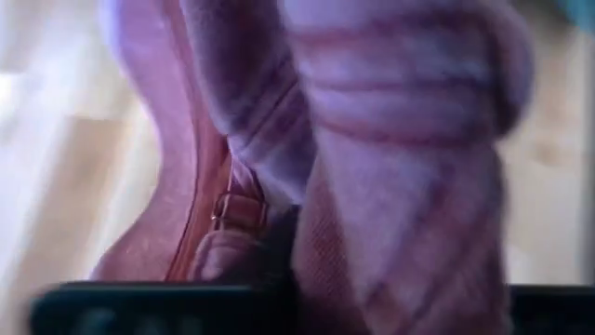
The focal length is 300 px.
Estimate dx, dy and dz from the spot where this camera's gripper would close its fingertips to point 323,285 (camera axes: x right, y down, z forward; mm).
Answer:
(-5, 7, -41)

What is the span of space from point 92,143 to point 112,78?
52 millimetres

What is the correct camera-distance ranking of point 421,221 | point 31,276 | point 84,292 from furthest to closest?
1. point 31,276
2. point 421,221
3. point 84,292

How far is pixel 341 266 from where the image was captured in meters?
0.070

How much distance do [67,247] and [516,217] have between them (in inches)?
13.10

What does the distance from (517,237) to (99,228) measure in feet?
1.020

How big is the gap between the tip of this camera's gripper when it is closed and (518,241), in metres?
0.204

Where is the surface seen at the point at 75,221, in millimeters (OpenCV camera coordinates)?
(-157, 36, 209)

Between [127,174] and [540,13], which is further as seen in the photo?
[540,13]

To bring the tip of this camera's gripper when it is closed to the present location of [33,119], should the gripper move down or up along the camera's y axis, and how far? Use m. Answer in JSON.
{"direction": "up", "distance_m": 0.056}

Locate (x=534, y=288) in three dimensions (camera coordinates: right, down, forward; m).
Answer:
(0.029, 0.014, 0.036)

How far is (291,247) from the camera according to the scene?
0.238 feet

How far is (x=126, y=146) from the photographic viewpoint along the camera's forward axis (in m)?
0.219

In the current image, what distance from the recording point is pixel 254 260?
6.7 cm

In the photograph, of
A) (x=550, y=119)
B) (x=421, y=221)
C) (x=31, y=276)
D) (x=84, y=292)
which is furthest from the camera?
(x=550, y=119)

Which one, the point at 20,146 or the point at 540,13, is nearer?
the point at 20,146

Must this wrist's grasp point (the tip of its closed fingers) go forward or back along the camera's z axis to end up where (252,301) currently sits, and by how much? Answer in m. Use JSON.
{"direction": "back", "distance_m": 0.074}

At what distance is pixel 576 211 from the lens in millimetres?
239

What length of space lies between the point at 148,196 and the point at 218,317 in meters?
0.204

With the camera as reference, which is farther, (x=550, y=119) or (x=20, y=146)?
(x=550, y=119)

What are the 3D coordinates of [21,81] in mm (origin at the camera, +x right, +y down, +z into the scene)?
(-206, -66, 221)

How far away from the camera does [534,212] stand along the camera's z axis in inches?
9.31

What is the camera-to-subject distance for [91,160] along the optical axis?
0.216 metres

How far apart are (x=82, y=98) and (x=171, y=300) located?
0.248 m

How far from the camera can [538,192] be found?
240 millimetres

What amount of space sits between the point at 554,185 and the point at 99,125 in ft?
1.175

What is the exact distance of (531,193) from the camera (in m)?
0.239
